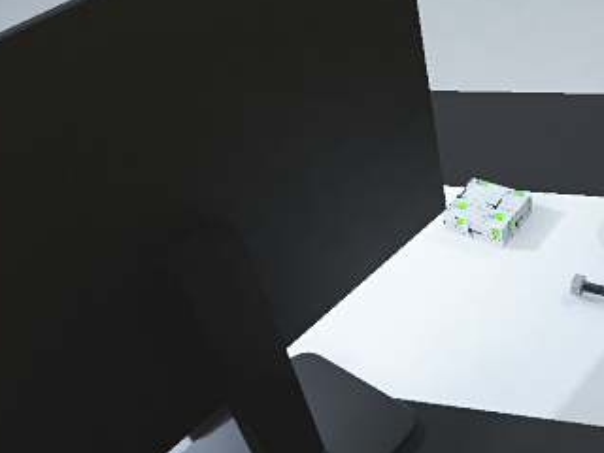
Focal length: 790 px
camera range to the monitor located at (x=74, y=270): 0.532 meters.
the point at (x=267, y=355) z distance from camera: 0.639 meters.
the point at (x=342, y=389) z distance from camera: 0.789 meters.
